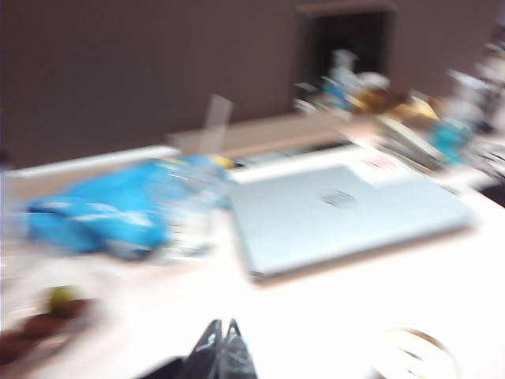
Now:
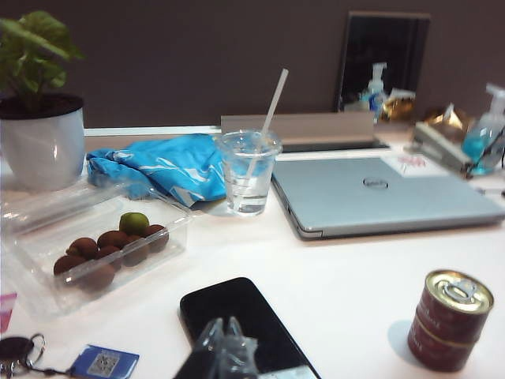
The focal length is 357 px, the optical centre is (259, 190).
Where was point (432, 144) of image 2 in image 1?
[401, 139]
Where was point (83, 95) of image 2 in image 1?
[17, 136]
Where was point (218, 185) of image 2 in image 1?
[160, 229]
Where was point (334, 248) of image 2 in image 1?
[292, 289]
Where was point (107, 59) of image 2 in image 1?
[35, 95]
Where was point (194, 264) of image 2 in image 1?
[132, 336]
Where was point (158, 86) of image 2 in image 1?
[97, 114]
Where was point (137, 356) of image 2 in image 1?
out of view
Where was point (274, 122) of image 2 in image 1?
[231, 135]
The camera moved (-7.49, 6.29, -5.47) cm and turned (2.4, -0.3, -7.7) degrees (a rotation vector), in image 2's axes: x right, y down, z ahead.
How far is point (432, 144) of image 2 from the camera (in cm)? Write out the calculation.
Match in image 1: (401, 139)
Lens distortion: small
Without the rotation = (401, 139) rotated by (-2.4, 0.3, 7.7) degrees = (407, 174)
Shift in y = 174 - 144 = 30 px
Pixels from centre = 174 - 190 = -16 px
Depth = (focal length * move down - pixels from centre * move ahead) / shift = (357 * 6.29 - (-16) * (-5.47)) / 30 = (2245.53 - 87.52) / 30 = 2158.01 / 30 = 71.9 cm
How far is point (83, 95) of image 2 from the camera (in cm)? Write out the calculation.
Match in image 1: (17, 136)
Lens distortion: small
Without the rotation = (17, 136) rotated by (-2.4, 0.3, 7.7) degrees = (30, 120)
Shift in x = 30 - 83 = -53 px
Pixels from centre = 30 - 259 = -229 px
Depth = (focal length * move right - pixels from centre * move ahead) / shift = (357 * (-7.49) - (-229) * (-5.47)) / (-53) = (-2673.93 - 1252.63) / (-53) = -3926.56 / (-53) = 74.1 cm
